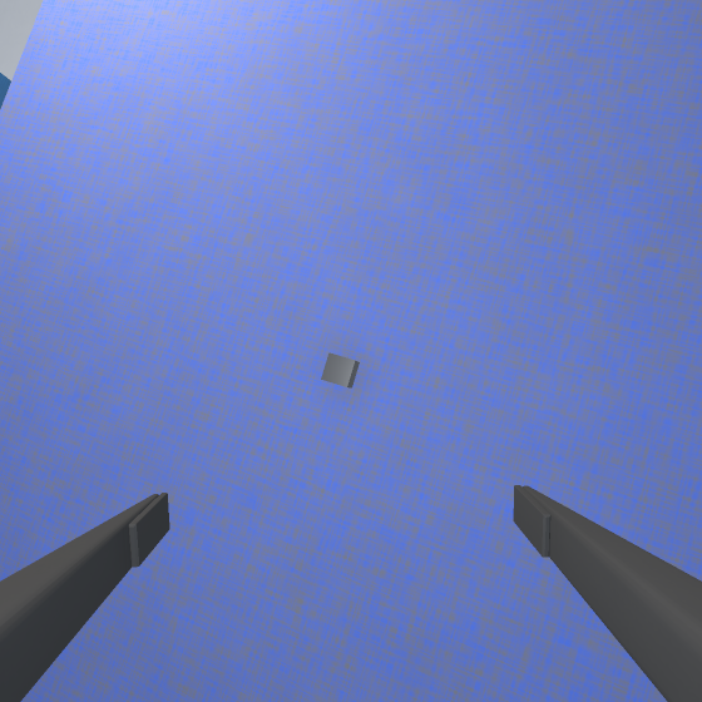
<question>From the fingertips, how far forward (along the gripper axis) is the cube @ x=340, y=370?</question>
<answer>25.7 centimeters.</answer>
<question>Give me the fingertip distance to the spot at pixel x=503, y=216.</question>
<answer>36.3 centimeters.</answer>
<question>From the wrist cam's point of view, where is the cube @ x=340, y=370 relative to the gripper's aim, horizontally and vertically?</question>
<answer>Left 0.5 centimeters, up 0.3 centimeters.</answer>
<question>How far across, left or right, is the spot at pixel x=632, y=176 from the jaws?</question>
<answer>Right 27.8 centimeters.</answer>
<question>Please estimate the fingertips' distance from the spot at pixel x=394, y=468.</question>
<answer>27.5 centimeters.</answer>
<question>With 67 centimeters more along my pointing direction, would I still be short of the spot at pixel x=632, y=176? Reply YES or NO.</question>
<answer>NO.</answer>
